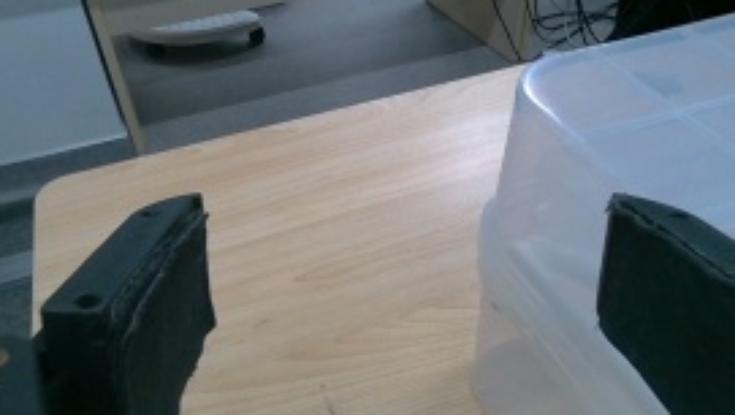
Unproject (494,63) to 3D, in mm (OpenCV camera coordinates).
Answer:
(397, -451, 1854)

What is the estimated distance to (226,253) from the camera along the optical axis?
1.309 feet

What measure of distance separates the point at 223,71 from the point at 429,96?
1.43m

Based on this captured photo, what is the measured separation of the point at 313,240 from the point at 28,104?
119.1cm

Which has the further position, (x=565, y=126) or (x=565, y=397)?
(x=565, y=397)

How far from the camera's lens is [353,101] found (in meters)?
1.70

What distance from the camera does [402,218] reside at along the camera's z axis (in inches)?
16.70

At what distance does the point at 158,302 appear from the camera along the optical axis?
3.00 inches

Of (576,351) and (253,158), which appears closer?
(576,351)

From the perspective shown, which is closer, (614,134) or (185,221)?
(185,221)

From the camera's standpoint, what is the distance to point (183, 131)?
1.59 meters

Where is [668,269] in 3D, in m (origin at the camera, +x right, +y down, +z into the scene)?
(0.043, 0.009, 0.086)

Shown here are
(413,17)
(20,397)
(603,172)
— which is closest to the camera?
(20,397)

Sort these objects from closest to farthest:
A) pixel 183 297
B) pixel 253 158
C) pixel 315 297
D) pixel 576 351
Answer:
1. pixel 183 297
2. pixel 576 351
3. pixel 315 297
4. pixel 253 158

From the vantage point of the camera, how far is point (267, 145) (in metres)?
0.50

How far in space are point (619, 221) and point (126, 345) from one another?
2.97 inches

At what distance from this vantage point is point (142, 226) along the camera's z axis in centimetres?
8.5

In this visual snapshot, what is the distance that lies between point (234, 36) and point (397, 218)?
1686 mm

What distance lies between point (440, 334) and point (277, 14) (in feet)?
6.63

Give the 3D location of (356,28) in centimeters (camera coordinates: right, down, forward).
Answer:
(-4.1, -63.2, 206.6)

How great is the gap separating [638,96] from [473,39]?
1.87 metres

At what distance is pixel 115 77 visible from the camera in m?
1.36

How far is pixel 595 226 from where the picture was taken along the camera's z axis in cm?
19.2
